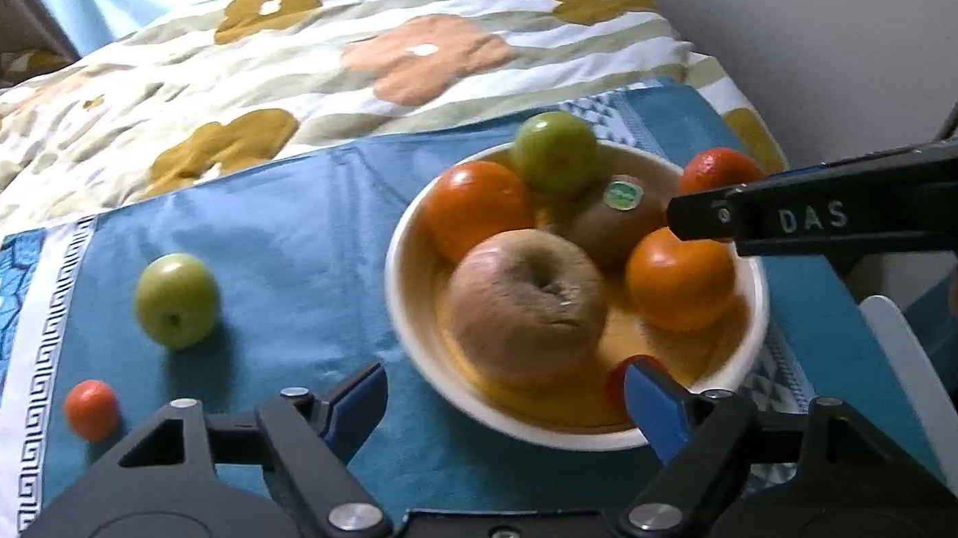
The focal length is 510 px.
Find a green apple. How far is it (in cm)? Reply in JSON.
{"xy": [554, 151], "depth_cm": 27.6}
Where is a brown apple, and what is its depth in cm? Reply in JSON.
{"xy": [525, 304], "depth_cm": 20.0}
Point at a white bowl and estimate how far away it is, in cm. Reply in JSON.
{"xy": [405, 321], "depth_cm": 23.3}
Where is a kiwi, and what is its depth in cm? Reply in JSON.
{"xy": [617, 219], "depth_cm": 26.8}
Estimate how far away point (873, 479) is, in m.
0.059
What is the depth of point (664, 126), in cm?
37.9
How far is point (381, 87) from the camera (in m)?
0.744
